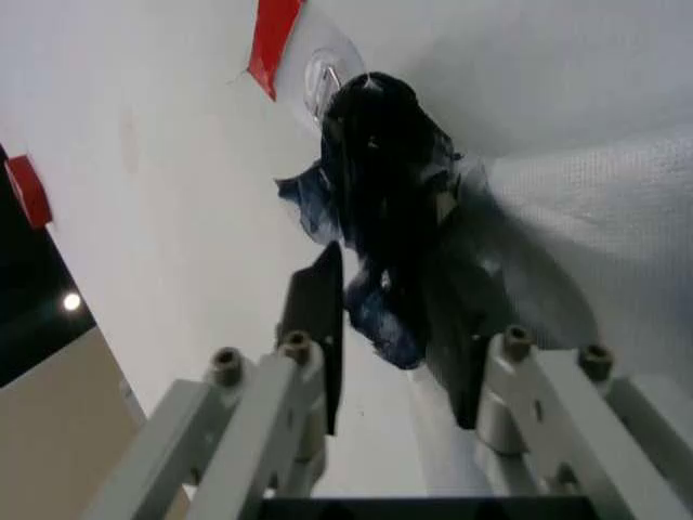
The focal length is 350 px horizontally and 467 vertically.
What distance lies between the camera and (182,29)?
244mm

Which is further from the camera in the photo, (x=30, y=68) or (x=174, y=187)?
(x=30, y=68)

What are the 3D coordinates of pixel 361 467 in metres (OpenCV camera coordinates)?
(0.012, 0.111, 0.253)

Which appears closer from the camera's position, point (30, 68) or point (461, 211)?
point (461, 211)

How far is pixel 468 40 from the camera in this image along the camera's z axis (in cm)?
12.4

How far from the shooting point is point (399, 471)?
225 millimetres

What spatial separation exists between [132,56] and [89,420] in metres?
2.065

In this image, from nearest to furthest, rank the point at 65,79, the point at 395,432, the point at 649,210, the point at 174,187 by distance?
the point at 649,210 < the point at 395,432 < the point at 174,187 < the point at 65,79

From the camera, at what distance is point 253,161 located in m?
0.233

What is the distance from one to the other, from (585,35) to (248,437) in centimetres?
12.2

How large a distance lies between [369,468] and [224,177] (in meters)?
0.191

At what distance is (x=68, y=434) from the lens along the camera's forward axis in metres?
1.779

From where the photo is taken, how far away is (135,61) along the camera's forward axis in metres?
0.303

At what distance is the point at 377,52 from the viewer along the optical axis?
0.150 m

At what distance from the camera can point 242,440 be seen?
0.067 metres

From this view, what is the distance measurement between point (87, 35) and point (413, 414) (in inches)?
16.45

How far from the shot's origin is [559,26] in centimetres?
10.5

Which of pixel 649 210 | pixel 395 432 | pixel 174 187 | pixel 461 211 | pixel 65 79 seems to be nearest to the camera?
pixel 649 210

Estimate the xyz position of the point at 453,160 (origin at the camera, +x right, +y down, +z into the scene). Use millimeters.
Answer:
(38, -27, 123)

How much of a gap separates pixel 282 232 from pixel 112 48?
0.795 feet

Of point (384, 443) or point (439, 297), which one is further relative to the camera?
point (384, 443)

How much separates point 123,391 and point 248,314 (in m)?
2.055

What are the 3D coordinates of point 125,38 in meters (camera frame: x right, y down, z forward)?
(-0.193, -0.149, 0.305)
